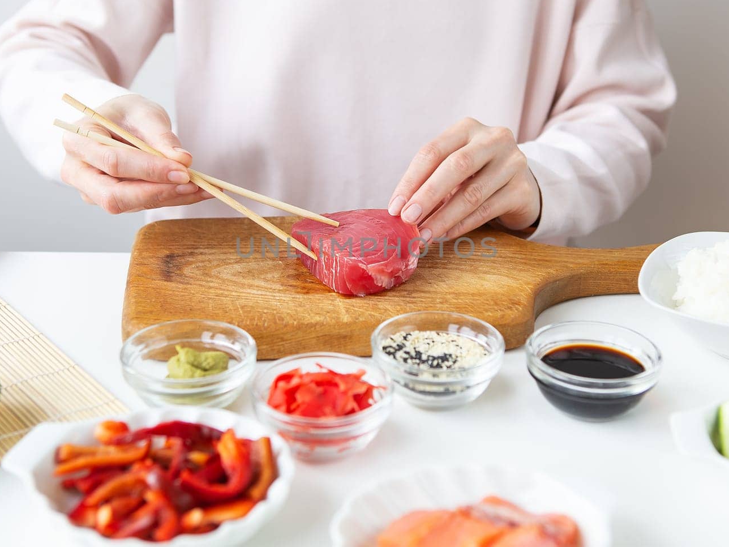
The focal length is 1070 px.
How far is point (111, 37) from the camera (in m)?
0.989
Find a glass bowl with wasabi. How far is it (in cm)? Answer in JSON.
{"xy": [188, 363], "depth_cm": 64.0}
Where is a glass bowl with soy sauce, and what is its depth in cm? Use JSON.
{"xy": [592, 368], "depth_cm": 65.5}
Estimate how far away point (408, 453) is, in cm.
62.2
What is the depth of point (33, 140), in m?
0.903
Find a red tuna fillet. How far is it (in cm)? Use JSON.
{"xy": [360, 251], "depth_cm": 77.6}
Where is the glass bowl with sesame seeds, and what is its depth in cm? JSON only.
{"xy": [438, 357], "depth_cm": 66.4}
